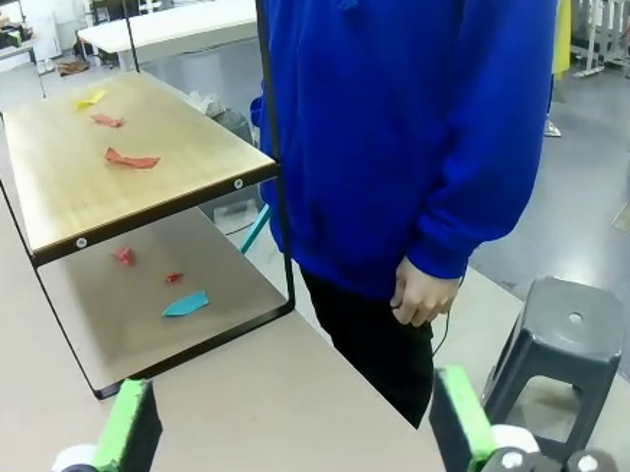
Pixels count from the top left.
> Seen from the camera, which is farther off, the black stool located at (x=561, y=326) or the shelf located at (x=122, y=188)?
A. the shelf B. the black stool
B. the black stool
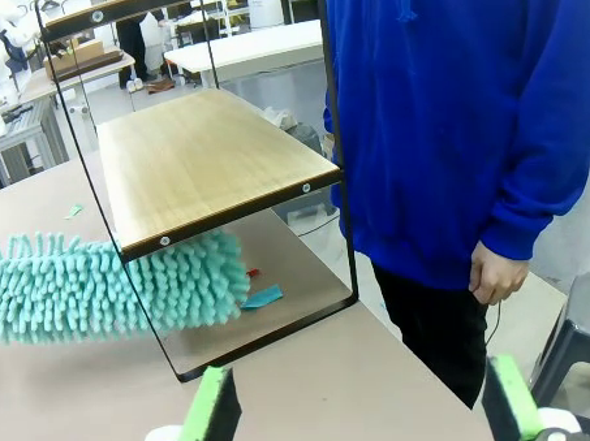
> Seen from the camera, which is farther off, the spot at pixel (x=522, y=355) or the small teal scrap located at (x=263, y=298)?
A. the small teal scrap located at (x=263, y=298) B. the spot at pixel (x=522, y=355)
B. the spot at pixel (x=522, y=355)
